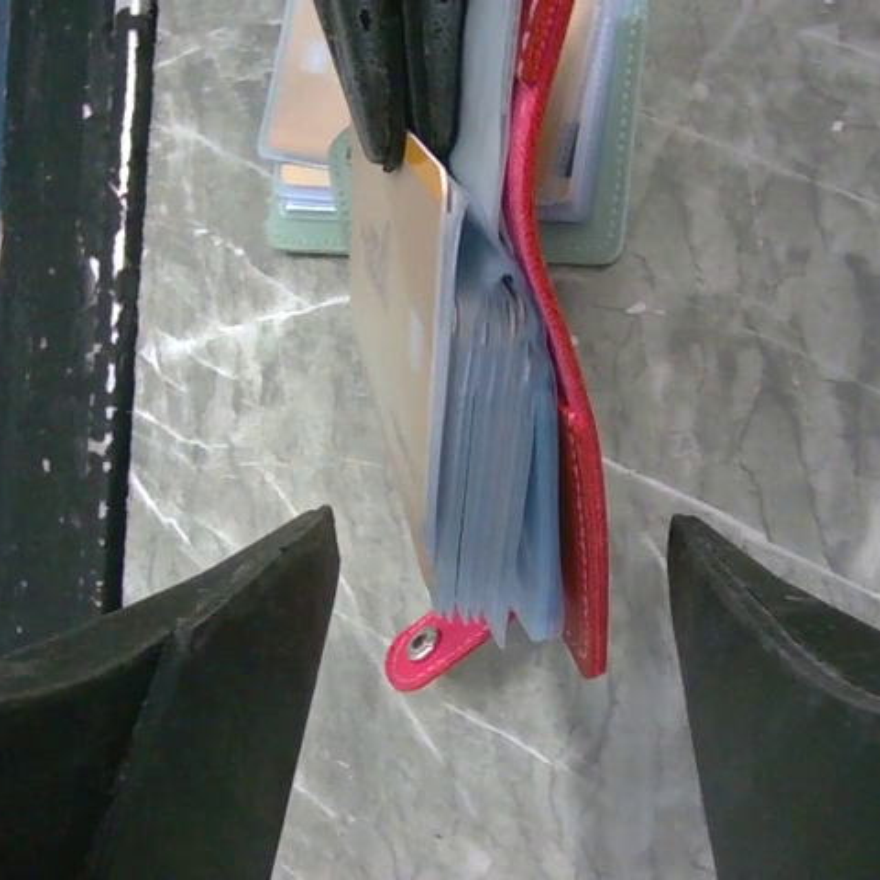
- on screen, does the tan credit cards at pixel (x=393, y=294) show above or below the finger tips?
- The tan credit cards at pixel (x=393, y=294) appears above the finger tips in the picture.
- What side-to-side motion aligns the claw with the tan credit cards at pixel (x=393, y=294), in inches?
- It comes to 0.6 inches to the left.
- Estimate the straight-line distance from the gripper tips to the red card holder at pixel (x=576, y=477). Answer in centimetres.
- My estimate: 4.0 centimetres.
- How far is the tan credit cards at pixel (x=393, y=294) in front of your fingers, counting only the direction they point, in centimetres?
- 1.5 centimetres ahead.
